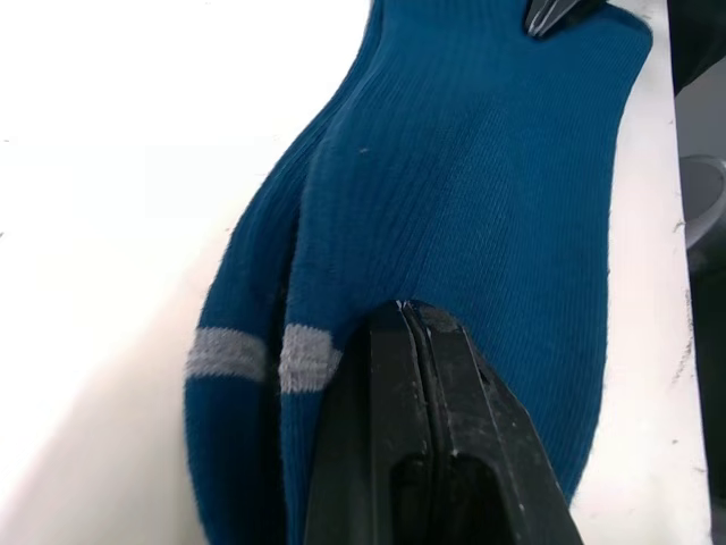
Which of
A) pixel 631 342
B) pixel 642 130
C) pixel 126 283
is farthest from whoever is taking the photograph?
pixel 642 130

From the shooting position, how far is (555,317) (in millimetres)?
106

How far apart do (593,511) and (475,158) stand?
87 mm

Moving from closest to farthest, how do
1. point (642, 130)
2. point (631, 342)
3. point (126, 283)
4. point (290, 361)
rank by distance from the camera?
point (290, 361), point (126, 283), point (631, 342), point (642, 130)

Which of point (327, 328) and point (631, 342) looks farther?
point (631, 342)

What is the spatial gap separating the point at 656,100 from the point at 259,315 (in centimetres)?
15.2

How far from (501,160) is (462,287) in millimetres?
40

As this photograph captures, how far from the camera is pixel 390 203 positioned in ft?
0.33

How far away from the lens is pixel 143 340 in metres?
0.09

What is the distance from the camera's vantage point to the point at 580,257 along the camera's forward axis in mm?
116

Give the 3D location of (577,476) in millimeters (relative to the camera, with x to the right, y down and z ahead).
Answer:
(46, 44, 97)

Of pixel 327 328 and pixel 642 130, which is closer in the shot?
pixel 327 328

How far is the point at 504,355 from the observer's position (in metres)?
0.10

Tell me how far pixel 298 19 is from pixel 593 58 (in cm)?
9.8

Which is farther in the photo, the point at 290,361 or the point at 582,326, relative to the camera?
the point at 582,326

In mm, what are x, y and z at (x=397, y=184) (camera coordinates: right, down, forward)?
(7, -19, 101)

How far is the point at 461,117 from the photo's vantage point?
121 mm

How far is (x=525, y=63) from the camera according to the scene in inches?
5.59

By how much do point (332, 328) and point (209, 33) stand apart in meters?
0.10

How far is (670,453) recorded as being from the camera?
0.10 metres

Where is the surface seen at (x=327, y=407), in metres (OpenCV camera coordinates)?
(-0.006, 0.020, 0.065)

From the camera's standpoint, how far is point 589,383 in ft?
0.33

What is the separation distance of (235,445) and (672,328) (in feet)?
0.37
